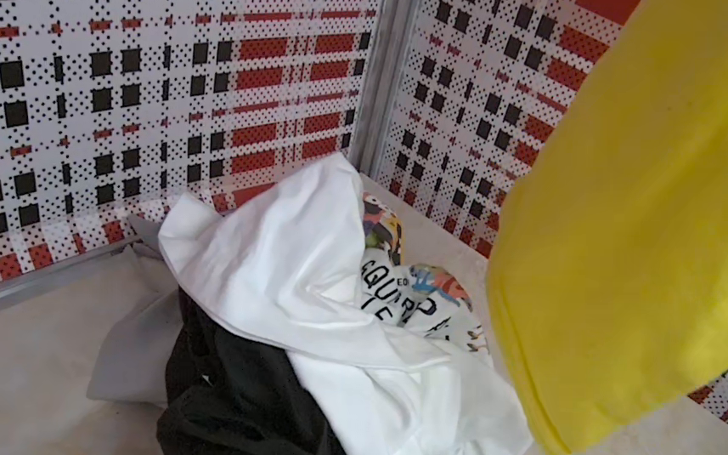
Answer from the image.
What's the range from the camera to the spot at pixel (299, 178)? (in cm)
39.2

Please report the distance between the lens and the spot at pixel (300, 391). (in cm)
35.9

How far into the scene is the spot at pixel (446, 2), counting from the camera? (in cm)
78.9

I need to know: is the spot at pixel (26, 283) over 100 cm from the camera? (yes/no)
no

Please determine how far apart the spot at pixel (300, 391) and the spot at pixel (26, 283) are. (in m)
0.375

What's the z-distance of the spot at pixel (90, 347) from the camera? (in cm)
51.2

